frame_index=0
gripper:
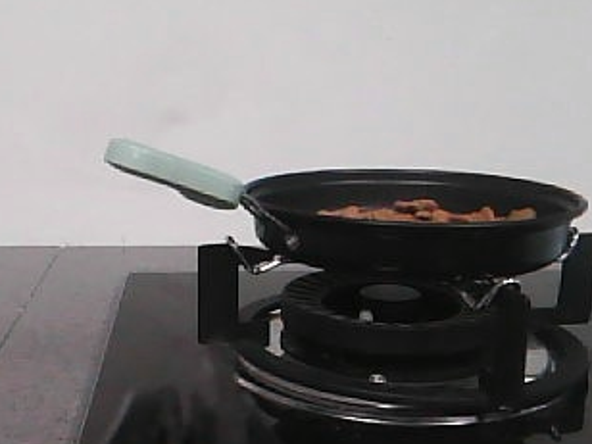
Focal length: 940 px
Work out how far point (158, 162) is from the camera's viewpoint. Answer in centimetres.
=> 39.1 cm
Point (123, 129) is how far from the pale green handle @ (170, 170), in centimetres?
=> 34.5 cm
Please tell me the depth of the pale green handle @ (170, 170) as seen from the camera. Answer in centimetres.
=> 39.2 cm
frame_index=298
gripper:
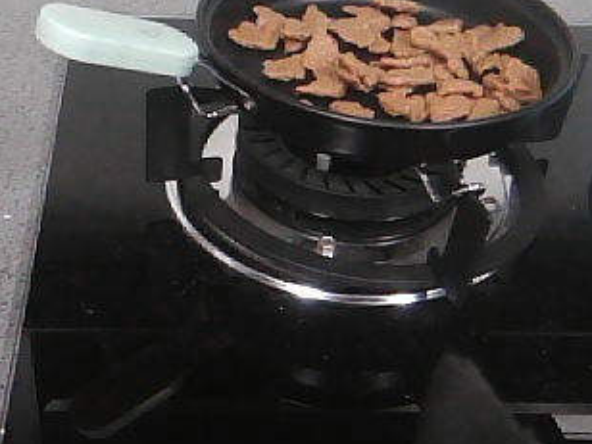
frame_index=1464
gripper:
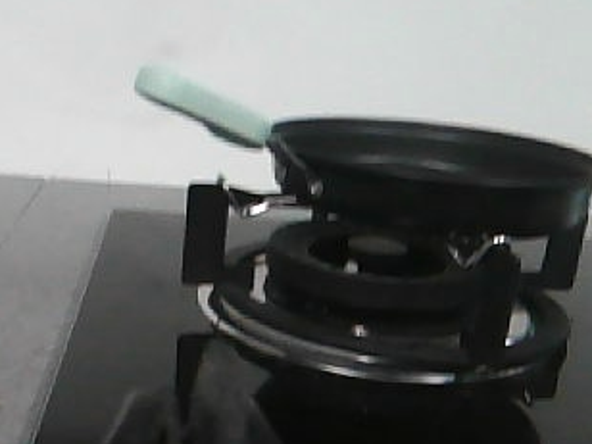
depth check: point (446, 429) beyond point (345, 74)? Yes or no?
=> no
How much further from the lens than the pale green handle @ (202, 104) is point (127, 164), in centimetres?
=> 34.5 cm
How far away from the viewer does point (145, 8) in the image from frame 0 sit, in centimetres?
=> 70.3 cm
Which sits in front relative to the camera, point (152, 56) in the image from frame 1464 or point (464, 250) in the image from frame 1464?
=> point (464, 250) in the image from frame 1464
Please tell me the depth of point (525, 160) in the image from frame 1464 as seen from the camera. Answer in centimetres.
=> 50.6 cm
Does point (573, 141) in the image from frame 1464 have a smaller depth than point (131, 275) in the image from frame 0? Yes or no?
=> no
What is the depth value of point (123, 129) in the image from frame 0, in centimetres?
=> 72.4 cm
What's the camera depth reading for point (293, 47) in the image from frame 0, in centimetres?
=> 72.1 cm
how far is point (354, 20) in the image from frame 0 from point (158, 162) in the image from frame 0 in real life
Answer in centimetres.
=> 36.7 cm
